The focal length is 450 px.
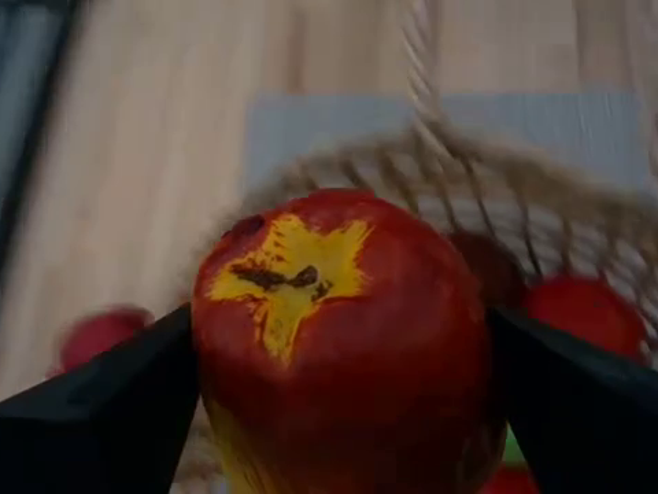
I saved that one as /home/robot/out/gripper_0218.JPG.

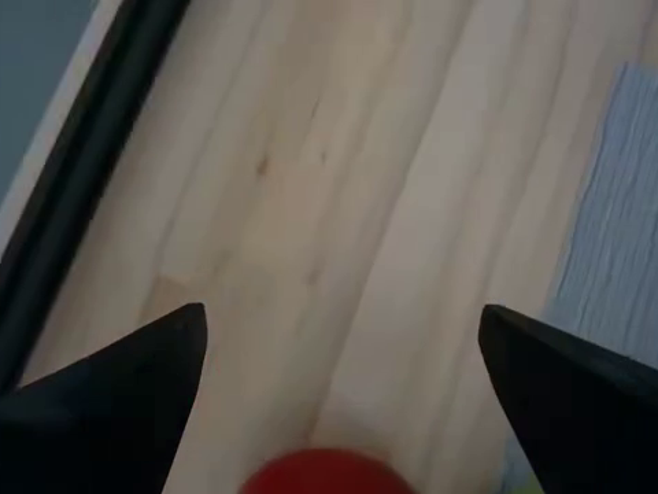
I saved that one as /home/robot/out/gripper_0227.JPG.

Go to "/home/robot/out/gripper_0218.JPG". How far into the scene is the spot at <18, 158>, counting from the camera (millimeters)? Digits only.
441

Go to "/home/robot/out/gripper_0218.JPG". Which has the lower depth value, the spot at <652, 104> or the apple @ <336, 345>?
apple @ <336, 345>

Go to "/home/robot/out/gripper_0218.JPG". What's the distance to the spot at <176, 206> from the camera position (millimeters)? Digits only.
418

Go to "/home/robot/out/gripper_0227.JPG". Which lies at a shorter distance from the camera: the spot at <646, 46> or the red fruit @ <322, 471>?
red fruit @ <322, 471>

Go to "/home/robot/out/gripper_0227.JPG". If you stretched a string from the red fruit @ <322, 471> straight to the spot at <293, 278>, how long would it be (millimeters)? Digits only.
81

